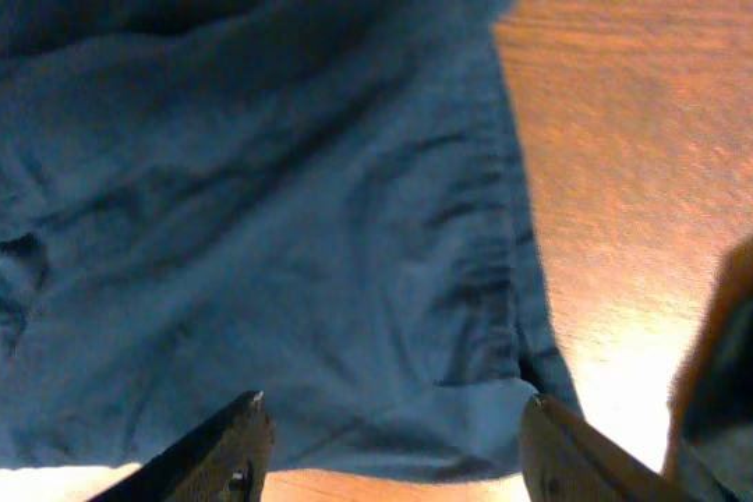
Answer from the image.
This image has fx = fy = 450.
To reach the navy garment seen at (x=241, y=223), the hand has to go left.
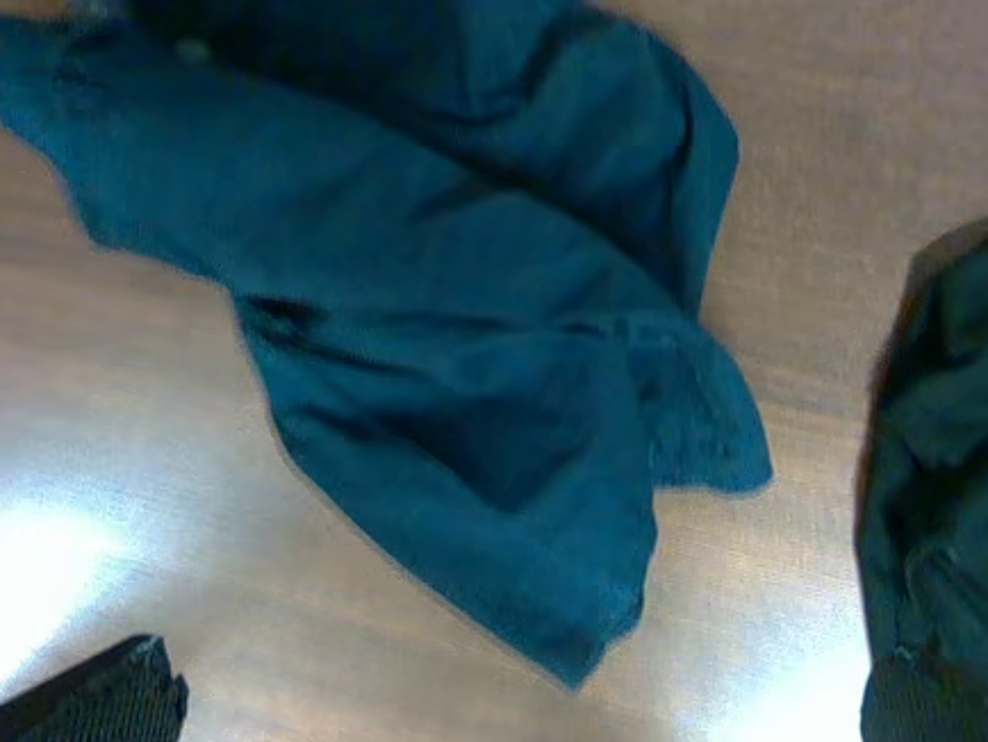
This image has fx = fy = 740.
To reach the navy garment seen at (x=431, y=169), the hand has to go left.
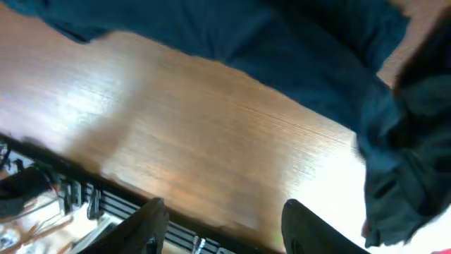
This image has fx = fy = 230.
To reach the navy cloth seen at (x=312, y=46), the hand has to go right.
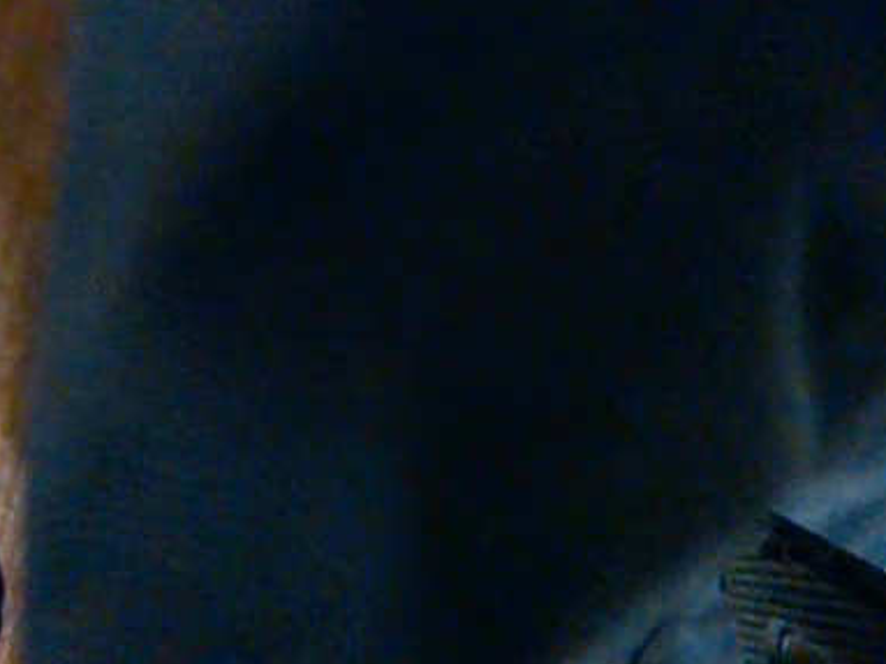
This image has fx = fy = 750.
To reach the navy garment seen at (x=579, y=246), the hand has to go right.
